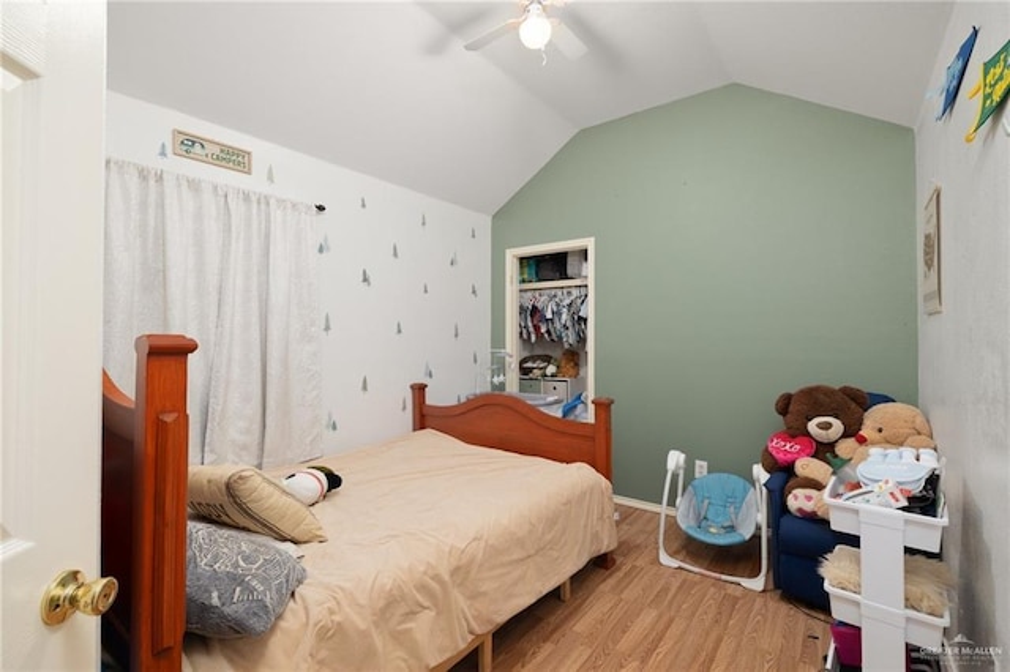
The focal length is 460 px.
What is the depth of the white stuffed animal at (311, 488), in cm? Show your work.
Edges: (293, 496), (332, 469)
Physical size ≈ 19.8 cm
Size in pixels = √((332 - 293)² + (496 - 469)²) = 47 px
Distance = focal length × physical size / size in pixels = 460 × 19.8 / 47 = 193.8 cm
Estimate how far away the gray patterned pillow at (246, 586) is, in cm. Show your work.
Edges: (226, 526), (226, 639)
Physical size ≈ 25.8 cm
Size in pixels = 639 - 526 = 113 px
Distance = focal length × physical size / size in pixels = 460 × 25.8 / 113 = 105.0 cm
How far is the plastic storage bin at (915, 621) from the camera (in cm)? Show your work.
Edges: (824, 588), (949, 622)
Physical size ≈ 35.8 cm
Size in pixels = √((949 - 824)² + (622 - 588)²) = 130 px
Distance = focal length × physical size / size in pixels = 460 × 35.8 / 130 = 126.7 cm
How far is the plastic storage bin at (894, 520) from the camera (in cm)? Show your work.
Edges: (825, 502), (949, 519)
Physical size ≈ 34.3 cm
Size in pixels = √((949 - 825)² + (519 - 502)²) = 125 px
Distance = focal length × physical size / size in pixels = 460 × 34.3 / 125 = 126.2 cm
